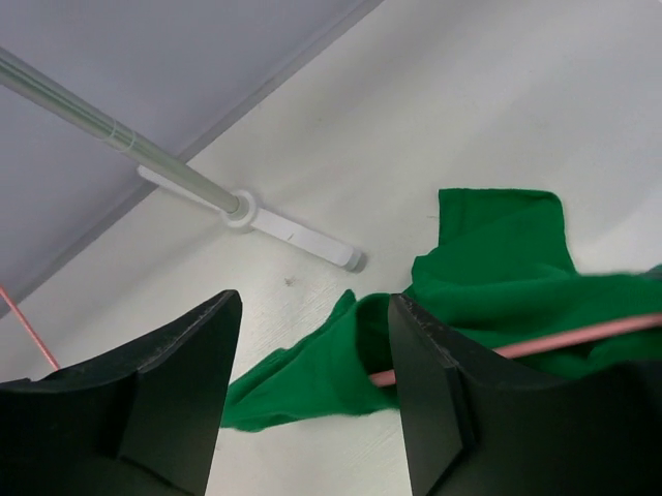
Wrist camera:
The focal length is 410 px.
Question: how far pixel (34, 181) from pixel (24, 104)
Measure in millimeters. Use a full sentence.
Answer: The 3D distance between pixel (34, 181) and pixel (24, 104) comes to 119 mm.

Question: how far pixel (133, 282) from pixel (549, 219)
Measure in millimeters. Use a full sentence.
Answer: The 3D distance between pixel (133, 282) and pixel (549, 219) comes to 589 mm.

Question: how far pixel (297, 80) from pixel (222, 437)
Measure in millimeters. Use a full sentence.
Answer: The 3D distance between pixel (297, 80) and pixel (222, 437) comes to 532 mm.

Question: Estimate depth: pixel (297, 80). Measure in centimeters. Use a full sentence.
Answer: Pixel (297, 80) lies at roughly 62.7 cm from the camera.

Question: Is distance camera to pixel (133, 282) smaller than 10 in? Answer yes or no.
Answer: No.

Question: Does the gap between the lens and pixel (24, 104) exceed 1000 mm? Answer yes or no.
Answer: No.

